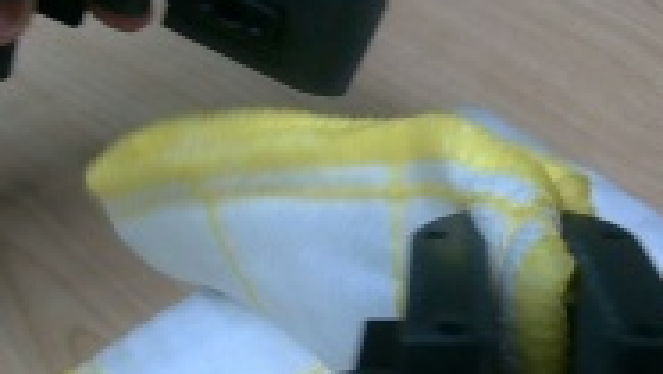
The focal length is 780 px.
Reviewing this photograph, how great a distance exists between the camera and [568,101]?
9.68 inches

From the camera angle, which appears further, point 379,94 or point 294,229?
point 379,94

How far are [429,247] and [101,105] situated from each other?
0.234 m

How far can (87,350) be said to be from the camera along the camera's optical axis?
0.701 ft

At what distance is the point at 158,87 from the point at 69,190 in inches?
2.19

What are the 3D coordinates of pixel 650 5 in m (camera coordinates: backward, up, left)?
(-0.276, 0.067, -0.117)

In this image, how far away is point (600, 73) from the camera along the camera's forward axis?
0.254 m

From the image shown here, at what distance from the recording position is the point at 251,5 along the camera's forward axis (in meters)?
0.159

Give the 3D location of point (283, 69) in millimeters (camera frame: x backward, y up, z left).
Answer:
(-168, 24, 9)

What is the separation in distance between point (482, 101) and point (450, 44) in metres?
0.036

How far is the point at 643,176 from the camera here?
21.6cm

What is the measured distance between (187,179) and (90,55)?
8.38 inches

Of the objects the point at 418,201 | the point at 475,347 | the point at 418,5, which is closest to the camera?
the point at 475,347

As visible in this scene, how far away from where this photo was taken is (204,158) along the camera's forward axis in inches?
5.12

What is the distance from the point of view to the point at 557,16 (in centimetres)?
28.2

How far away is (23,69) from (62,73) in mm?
19

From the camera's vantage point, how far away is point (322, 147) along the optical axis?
0.383ft

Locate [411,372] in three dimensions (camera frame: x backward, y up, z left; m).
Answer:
(-0.070, -0.017, -0.008)

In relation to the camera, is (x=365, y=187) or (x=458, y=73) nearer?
(x=365, y=187)

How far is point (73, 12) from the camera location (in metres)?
0.190

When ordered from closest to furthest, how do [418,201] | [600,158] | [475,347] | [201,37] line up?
[475,347] < [418,201] < [201,37] < [600,158]

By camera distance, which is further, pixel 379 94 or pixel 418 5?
pixel 418 5
